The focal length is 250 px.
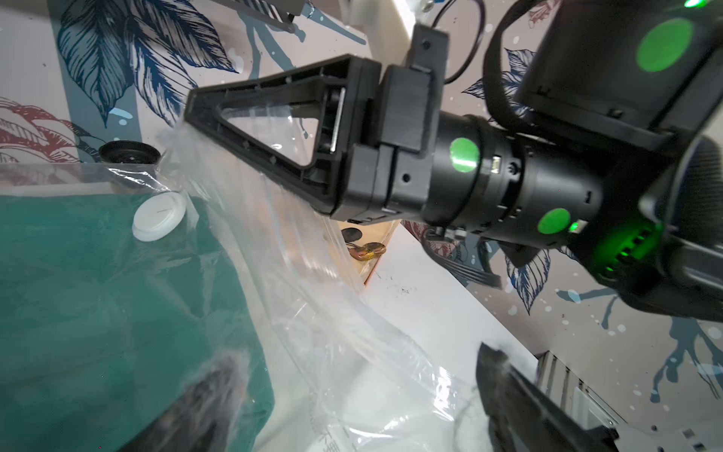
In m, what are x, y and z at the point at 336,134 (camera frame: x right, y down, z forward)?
(-0.010, -0.034, 0.108)

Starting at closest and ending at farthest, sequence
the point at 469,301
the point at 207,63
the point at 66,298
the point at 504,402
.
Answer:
the point at 504,402 < the point at 66,298 < the point at 207,63 < the point at 469,301

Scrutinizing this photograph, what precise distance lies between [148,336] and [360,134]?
0.228 meters

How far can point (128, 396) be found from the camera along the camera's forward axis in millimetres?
173

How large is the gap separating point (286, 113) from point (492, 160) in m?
0.101

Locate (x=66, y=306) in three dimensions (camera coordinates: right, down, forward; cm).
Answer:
(-21.5, 5.9, 18.5)

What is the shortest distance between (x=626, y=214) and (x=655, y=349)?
61.6 centimetres

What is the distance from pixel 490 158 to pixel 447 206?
26 millimetres

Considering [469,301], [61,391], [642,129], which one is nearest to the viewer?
[642,129]

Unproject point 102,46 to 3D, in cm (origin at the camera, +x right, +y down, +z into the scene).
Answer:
(-39.1, -24.8, 38.3)

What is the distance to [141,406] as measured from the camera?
0.174 meters

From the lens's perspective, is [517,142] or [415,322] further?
[415,322]

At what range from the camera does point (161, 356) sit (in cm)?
19.7

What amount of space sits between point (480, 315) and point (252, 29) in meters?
0.751

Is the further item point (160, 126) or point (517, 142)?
point (160, 126)

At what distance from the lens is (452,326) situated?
0.529 metres

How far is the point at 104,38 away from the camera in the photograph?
1.245 feet

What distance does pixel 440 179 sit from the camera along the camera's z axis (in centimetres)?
10.9

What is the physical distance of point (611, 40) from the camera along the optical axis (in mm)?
97

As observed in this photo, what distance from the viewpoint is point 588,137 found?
0.115 metres

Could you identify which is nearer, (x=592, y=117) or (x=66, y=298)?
(x=592, y=117)

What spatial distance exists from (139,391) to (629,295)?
11.74 inches

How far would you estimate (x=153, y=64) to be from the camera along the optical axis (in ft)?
1.425
